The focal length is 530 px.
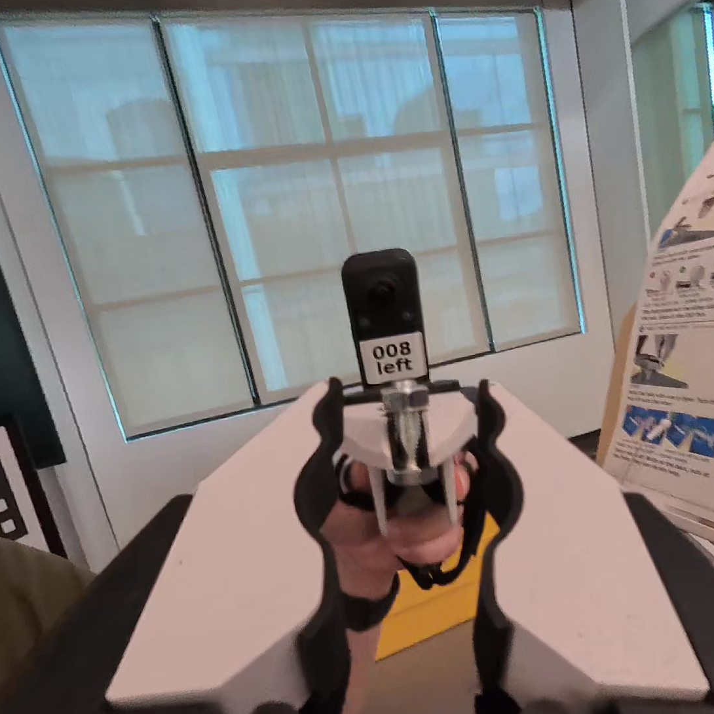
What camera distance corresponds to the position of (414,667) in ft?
1.755

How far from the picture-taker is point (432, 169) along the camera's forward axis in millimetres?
3407

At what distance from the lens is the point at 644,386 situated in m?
0.537

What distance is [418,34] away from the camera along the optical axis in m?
3.390

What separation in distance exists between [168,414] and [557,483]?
3149 mm

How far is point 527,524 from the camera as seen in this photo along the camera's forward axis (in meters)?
0.081

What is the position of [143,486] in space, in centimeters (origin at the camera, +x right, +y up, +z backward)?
(-112.5, -72.6, -292.3)

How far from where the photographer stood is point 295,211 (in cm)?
322.4

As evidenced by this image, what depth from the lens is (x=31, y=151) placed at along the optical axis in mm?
2942

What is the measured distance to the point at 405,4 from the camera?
3.304m

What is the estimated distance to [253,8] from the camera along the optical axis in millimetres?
3133

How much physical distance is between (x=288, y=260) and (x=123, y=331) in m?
0.964

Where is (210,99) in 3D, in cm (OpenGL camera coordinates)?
(-73.9, 132.1, -313.1)

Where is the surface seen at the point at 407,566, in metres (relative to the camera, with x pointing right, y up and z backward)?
(0.030, -0.123, -0.289)
